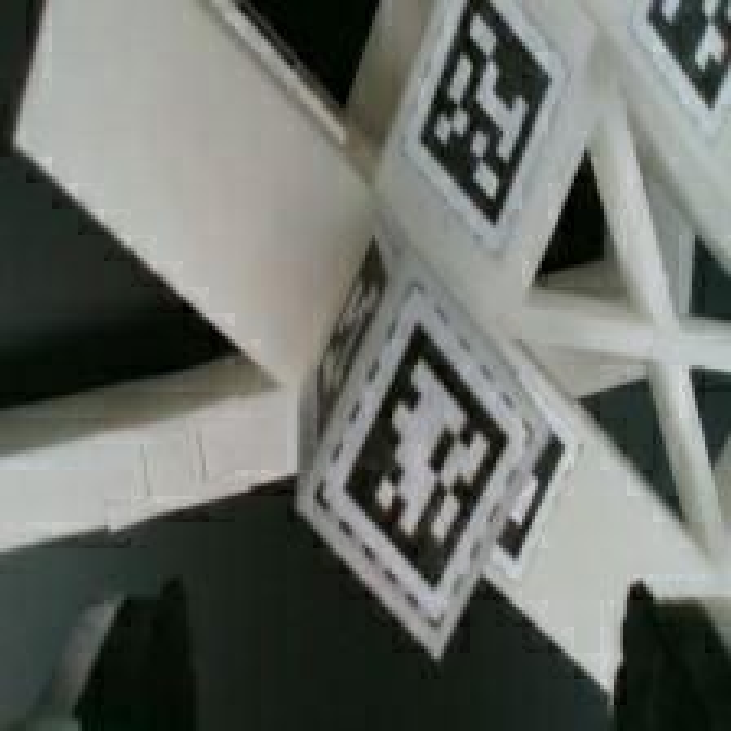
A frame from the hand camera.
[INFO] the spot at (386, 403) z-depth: 8cm
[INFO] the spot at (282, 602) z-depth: 23cm
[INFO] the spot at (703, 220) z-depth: 13cm
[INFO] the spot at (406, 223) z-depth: 11cm
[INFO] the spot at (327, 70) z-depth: 19cm
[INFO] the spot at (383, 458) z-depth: 8cm
